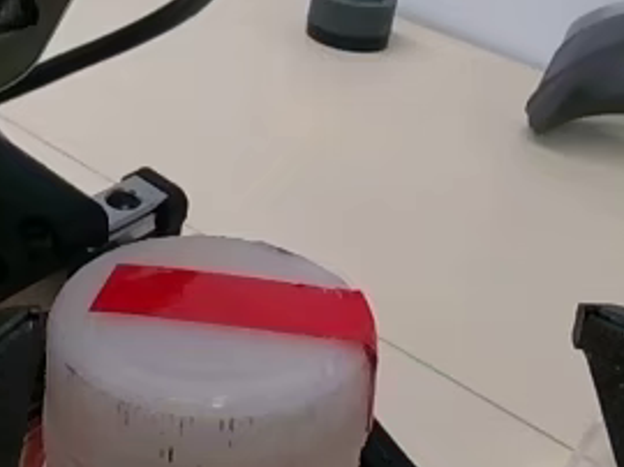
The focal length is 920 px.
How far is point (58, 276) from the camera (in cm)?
15.4
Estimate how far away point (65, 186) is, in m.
0.159
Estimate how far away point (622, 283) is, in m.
0.460
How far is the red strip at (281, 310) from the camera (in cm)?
12.4
